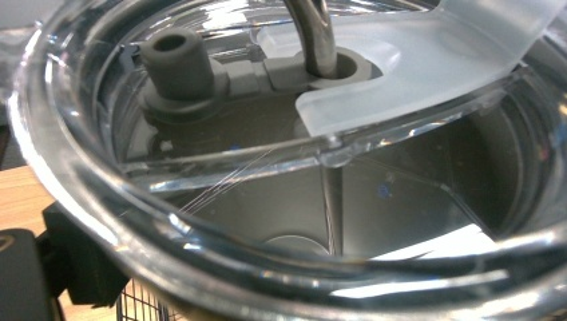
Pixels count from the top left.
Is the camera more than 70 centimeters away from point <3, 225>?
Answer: no
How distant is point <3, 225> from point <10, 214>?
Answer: Around 1.1 centimeters, point to point.
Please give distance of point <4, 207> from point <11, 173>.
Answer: My estimate is 4.4 centimeters.
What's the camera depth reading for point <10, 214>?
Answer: Estimated at 28.1 centimeters.
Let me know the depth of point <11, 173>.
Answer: About 30.9 centimeters.
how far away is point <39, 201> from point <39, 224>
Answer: About 2.7 centimeters.
